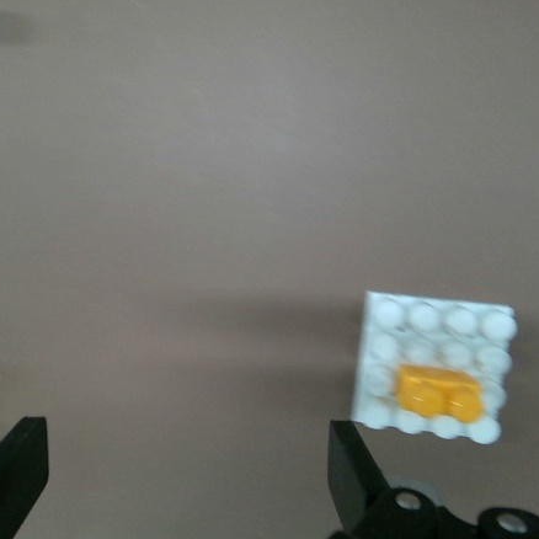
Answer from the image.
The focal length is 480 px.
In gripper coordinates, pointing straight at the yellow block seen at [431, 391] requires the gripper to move down.
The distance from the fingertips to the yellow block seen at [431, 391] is 30.5 cm.
